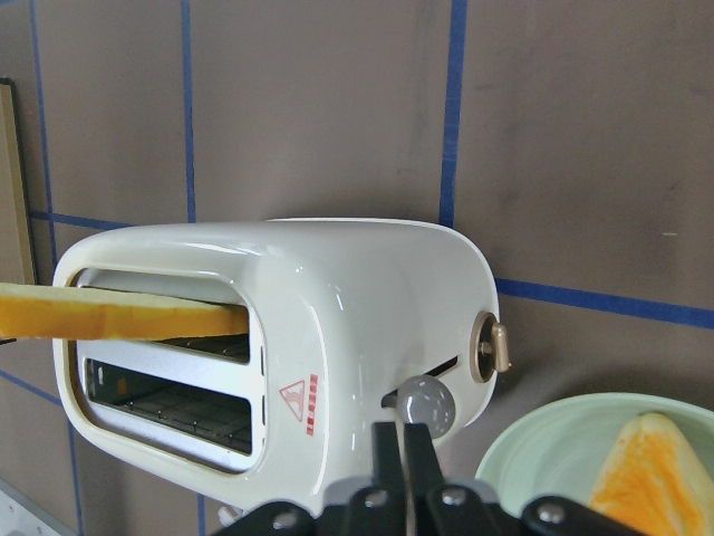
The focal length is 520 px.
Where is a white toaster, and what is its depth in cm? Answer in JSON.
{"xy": [363, 306], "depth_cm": 20.3}
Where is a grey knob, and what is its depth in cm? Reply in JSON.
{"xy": [425, 401], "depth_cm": 19.3}
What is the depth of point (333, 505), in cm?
12.0
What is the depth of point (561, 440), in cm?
31.5
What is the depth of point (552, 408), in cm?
29.4
